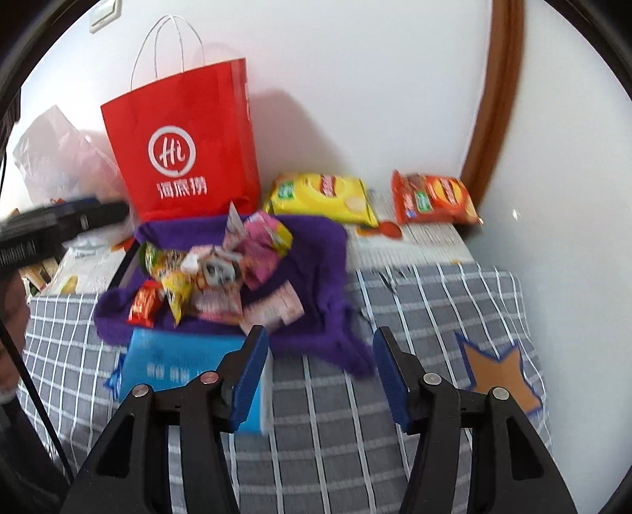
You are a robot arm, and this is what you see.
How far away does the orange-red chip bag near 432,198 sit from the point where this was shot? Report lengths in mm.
Around 420 mm
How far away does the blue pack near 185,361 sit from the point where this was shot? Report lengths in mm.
Around 184 mm
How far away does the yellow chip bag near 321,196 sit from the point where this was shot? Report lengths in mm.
Around 395 mm
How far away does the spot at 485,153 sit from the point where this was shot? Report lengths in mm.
Around 404 mm
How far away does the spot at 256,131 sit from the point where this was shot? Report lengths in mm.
Around 395 mm
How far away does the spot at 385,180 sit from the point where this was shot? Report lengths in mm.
Around 497 mm
